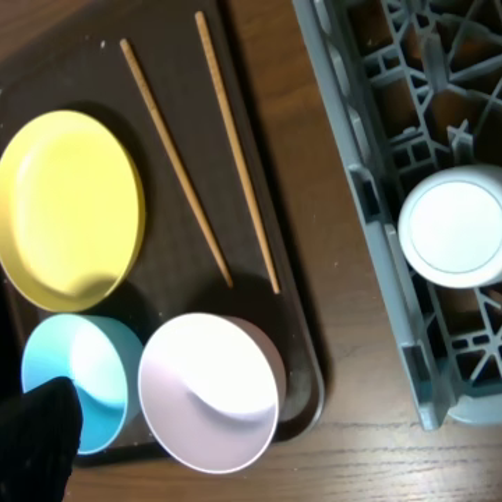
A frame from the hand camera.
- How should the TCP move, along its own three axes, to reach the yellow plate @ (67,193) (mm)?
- 219 mm left; 59 mm down; 341 mm forward
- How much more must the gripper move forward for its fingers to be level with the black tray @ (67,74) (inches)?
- Around 15.2 in
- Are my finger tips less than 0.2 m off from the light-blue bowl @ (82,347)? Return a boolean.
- False
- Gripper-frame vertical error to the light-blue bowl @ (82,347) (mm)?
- 186 mm down
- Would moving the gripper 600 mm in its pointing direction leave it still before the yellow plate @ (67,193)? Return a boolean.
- False
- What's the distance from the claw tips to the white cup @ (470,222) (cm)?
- Around 14.9 cm
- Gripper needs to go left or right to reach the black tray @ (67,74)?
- Left
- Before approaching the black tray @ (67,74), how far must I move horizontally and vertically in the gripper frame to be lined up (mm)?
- 219 mm left; 45 mm up
